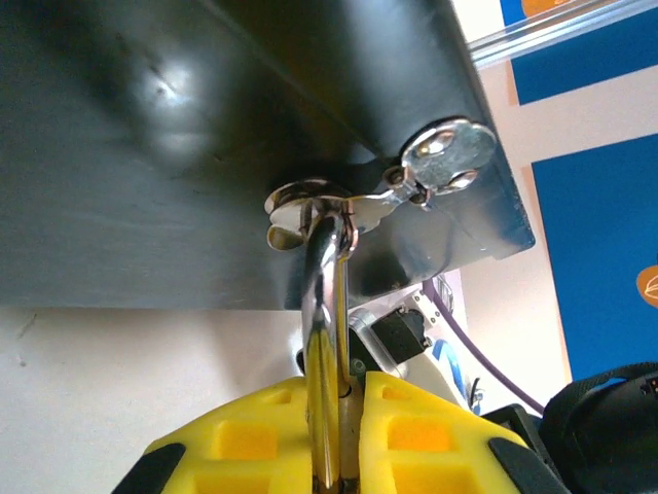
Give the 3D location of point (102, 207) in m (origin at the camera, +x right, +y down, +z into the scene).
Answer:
(-0.037, -0.006, 0.065)

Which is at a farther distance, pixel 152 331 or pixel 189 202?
pixel 152 331

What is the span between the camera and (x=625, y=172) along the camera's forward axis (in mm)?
615

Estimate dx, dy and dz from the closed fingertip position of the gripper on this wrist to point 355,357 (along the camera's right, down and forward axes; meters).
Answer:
(0.010, 0.017, 0.096)

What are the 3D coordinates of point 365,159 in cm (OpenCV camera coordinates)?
(0.7, -1.6, 7.4)

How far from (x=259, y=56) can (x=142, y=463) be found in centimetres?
5.9

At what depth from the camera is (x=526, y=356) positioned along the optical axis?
62.0 centimetres

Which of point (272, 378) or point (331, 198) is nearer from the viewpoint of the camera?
point (331, 198)

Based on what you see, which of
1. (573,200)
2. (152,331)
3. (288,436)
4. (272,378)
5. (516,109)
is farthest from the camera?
(516,109)

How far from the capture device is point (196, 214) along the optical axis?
0.248 ft

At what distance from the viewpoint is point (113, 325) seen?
127 mm

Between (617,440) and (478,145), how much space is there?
0.612 feet

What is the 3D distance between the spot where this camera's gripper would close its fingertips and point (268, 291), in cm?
4.4

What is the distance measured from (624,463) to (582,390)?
37 millimetres

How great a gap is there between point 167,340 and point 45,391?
4.1 centimetres

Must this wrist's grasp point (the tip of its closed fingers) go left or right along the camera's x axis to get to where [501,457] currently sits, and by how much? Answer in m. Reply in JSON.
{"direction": "right", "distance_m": 0.023}

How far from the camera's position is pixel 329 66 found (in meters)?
0.053

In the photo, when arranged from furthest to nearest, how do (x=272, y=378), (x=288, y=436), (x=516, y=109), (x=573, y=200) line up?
(x=516, y=109)
(x=573, y=200)
(x=272, y=378)
(x=288, y=436)

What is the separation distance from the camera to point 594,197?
0.626m

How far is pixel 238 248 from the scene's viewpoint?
9.2cm

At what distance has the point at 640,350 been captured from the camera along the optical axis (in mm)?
558

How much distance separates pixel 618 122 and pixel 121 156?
2.552 ft

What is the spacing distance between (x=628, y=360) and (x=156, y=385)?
650 mm

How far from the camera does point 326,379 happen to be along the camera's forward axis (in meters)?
0.065

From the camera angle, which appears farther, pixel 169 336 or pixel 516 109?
pixel 516 109

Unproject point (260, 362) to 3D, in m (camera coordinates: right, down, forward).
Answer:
(-0.032, 0.053, 0.185)

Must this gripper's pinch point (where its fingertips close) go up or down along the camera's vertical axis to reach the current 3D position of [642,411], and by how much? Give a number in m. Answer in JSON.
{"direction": "down", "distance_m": 0.041}
